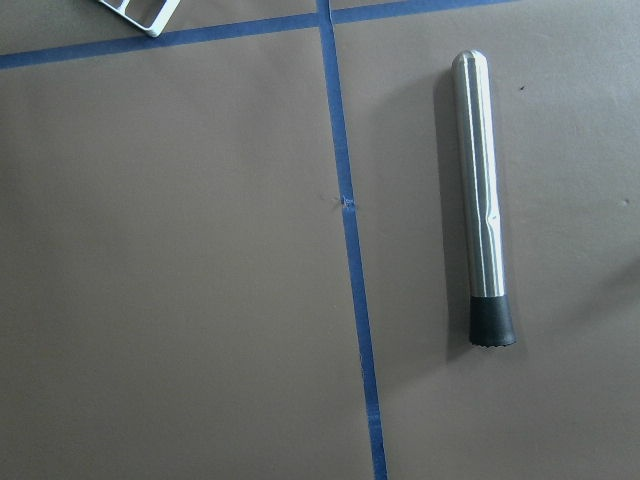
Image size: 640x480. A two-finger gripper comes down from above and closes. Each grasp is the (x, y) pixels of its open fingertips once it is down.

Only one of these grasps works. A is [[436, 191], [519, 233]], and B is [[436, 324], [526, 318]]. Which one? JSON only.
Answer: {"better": "A", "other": "off_balance"}

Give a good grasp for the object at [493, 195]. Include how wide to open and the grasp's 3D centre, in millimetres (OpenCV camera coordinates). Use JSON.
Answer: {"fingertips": [[445, 202], [507, 197]], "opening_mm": 45, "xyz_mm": [114, -31, 341]}

